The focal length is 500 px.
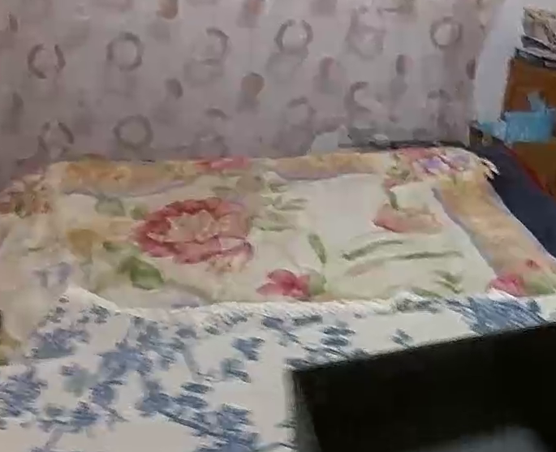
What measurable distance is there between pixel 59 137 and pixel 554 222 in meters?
1.80

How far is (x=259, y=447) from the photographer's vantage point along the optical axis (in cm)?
22.0

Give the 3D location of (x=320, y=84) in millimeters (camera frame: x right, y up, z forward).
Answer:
(148, 579, 1991)

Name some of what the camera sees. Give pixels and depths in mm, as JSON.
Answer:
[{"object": "black open box", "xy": [406, 393], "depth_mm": 201}]

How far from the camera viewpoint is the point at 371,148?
6.993 feet

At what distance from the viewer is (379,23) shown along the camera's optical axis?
6.203 feet

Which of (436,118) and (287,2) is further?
(436,118)

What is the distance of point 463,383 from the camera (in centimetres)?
20.5

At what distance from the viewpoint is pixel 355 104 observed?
204.3 centimetres

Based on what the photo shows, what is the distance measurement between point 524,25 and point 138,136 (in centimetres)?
172.1

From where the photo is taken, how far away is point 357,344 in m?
0.28

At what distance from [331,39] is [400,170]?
889 mm

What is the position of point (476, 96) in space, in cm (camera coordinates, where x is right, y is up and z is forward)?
(86.3, 61.9, 210.4)

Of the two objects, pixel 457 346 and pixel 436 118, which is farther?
pixel 436 118

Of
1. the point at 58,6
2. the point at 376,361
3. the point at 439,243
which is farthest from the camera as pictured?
the point at 58,6

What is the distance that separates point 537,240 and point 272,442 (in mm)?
930

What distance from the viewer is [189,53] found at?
185.6 cm

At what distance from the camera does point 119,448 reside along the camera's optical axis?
0.22 m
